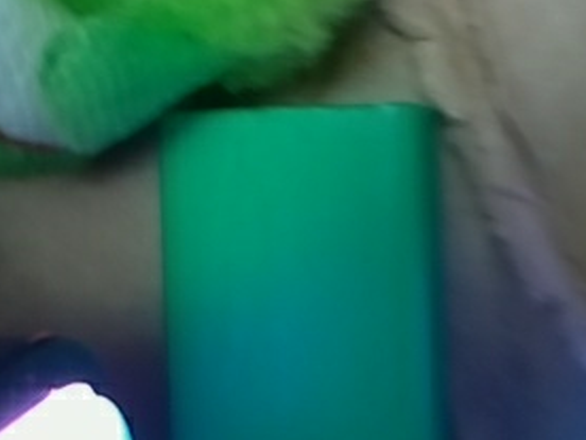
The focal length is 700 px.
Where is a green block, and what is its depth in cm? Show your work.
Location: (300, 213)
Edge pixels: (171, 378), (441, 370)
Size in pixels = √((441 − 171)² + (378 − 370)²) = 270 px
True size ≈ 3.3 cm
Depth = focal length × true size ÷ size in pixels = 700 × 3.3 ÷ 270 = 8.6 cm
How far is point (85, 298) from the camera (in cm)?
10.2
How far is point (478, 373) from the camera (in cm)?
9.7
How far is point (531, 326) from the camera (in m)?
0.10
